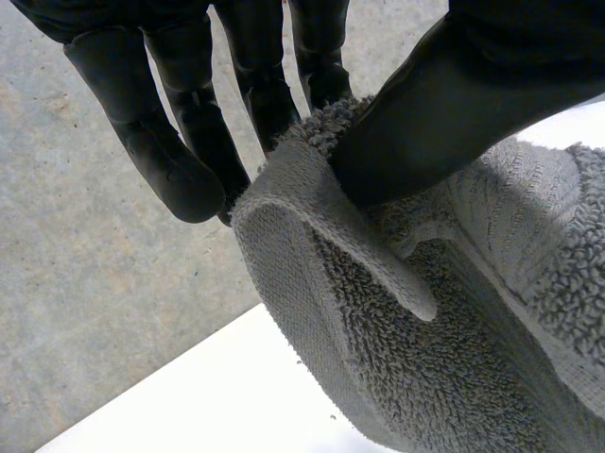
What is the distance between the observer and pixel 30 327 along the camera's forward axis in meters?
0.517

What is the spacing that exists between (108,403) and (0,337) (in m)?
0.173

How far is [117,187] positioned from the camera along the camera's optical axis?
548mm

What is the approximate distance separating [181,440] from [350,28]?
27.25 inches

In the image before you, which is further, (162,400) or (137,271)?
(137,271)

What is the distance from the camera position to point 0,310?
504 mm

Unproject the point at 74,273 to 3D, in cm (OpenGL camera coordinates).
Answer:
(-33.2, -6.3, -53.3)

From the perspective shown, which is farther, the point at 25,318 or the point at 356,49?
the point at 356,49

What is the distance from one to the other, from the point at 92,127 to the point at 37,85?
8.4 cm

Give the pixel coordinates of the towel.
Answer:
(425, 378)

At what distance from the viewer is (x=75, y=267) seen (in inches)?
21.00

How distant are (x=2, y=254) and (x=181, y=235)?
23.4 cm

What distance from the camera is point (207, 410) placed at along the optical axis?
1.345 ft

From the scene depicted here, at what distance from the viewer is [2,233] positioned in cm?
50.0

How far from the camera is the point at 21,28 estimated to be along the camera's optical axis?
49.5cm

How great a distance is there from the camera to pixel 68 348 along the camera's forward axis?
53.5cm

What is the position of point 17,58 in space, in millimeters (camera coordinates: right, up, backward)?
(-385, 230, -495)

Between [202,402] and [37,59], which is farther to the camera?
[37,59]
